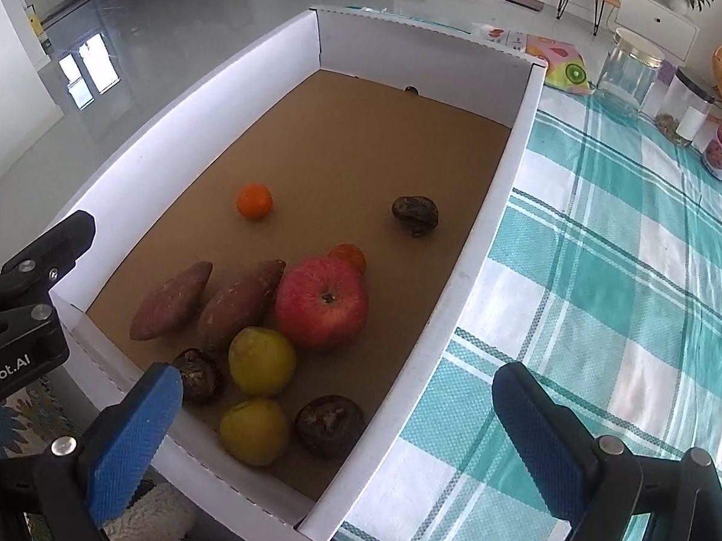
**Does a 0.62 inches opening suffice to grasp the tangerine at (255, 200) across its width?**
nope

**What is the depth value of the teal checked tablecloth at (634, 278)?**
about 296 millimeters

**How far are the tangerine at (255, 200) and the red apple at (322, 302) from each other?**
about 138 millimeters

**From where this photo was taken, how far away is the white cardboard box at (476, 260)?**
about 209 millimeters

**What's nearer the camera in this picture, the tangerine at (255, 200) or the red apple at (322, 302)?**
the red apple

